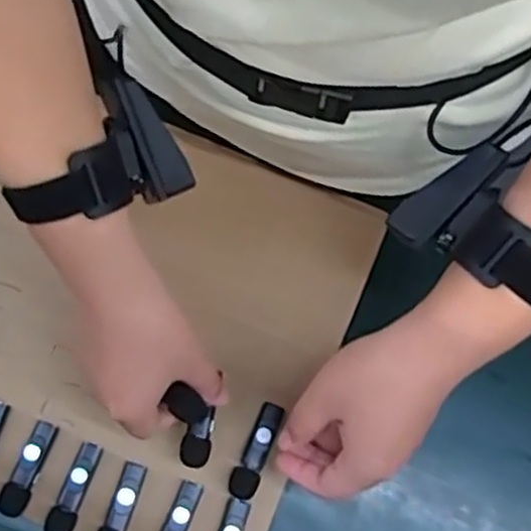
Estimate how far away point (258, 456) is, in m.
0.506
